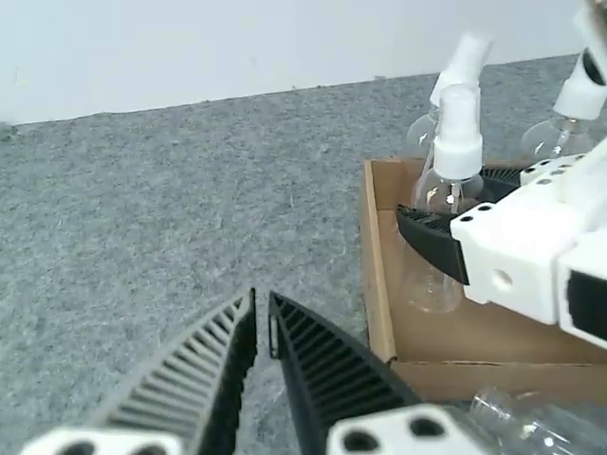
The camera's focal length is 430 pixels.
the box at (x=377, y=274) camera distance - 26.0 cm
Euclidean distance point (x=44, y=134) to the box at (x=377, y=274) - 38.3 cm
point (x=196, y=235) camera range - 34.8 cm
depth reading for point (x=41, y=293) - 31.1 cm
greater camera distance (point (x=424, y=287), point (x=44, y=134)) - point (x=44, y=134)
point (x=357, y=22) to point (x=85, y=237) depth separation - 13.0 cm
